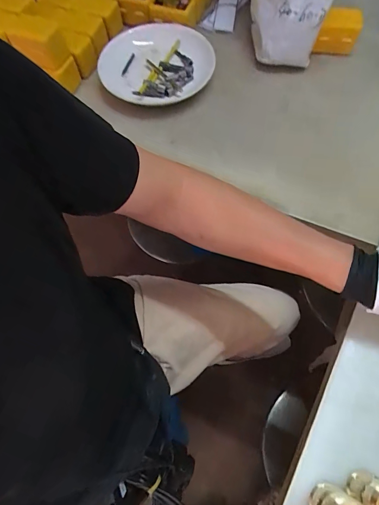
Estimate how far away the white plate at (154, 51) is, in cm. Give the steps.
Edge pixels: (97, 64), (215, 64)
Actual size ≈ 21.6 cm
Apparent size = 215 − 97 = 118 px
Focal length ≈ 330 px
Distance = focal length × actual size ÷ apparent size = 330 × 21.6 ÷ 118 = 60.4 cm
